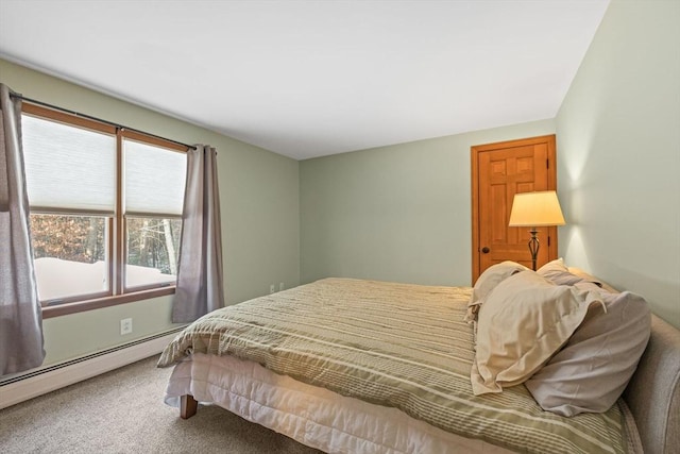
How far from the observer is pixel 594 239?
1.78 m

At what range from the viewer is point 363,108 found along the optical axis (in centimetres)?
276

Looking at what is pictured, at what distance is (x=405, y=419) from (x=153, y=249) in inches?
112

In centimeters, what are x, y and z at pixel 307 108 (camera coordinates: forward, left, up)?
(275, 32, 116)

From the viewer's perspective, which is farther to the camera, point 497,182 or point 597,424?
point 497,182

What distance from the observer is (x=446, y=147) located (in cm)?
349

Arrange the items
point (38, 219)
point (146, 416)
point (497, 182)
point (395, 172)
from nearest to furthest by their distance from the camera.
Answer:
point (146, 416), point (38, 219), point (497, 182), point (395, 172)

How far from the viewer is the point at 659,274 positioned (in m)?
1.07

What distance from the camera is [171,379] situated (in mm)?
1774

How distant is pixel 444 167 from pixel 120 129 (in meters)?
3.43

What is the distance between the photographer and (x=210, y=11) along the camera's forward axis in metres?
1.53

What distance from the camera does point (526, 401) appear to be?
0.96 meters

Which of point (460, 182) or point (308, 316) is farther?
point (460, 182)

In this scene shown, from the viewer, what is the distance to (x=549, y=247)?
2955mm

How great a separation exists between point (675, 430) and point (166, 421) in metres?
2.32

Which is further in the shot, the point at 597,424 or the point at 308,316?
the point at 308,316

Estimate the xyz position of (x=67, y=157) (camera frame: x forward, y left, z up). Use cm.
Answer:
(227, 220, 56)

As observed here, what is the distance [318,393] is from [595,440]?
99cm

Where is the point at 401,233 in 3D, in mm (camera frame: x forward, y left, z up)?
(3779, -823, -86)

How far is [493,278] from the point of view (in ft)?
6.05

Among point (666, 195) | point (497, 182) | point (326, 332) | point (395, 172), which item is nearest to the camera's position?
point (666, 195)

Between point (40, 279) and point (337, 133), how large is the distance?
3012mm

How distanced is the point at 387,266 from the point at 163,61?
125 inches
